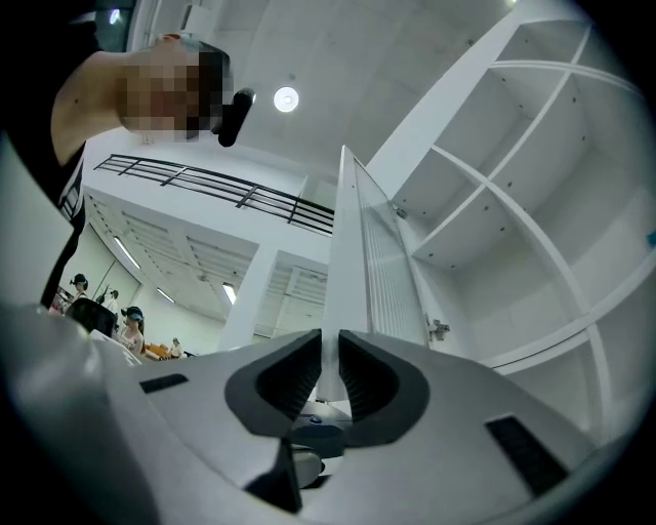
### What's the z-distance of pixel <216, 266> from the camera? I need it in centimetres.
261.1

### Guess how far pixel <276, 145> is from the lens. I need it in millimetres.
2908

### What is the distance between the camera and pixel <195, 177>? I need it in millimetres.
2100

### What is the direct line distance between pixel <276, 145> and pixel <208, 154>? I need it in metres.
1.803

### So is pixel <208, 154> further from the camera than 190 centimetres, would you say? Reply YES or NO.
YES

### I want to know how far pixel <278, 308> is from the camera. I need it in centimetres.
331.4

